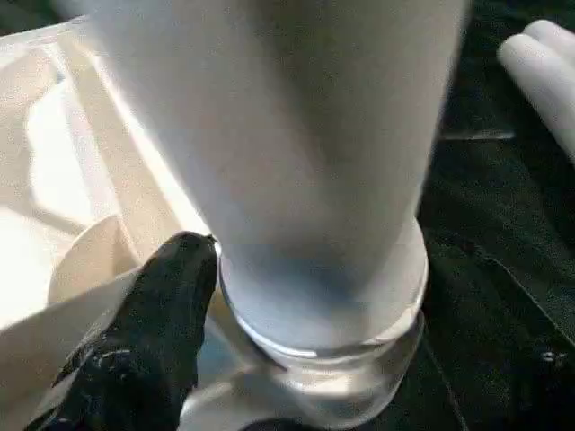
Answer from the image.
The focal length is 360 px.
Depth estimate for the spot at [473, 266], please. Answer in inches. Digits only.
3.0

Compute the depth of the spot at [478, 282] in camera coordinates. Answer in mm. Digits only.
71

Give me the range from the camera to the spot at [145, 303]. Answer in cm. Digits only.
6.5

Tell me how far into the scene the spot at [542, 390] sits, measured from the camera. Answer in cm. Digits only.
5.6

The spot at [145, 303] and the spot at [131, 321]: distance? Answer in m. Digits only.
0.005

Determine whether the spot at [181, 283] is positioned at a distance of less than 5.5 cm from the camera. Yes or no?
No.

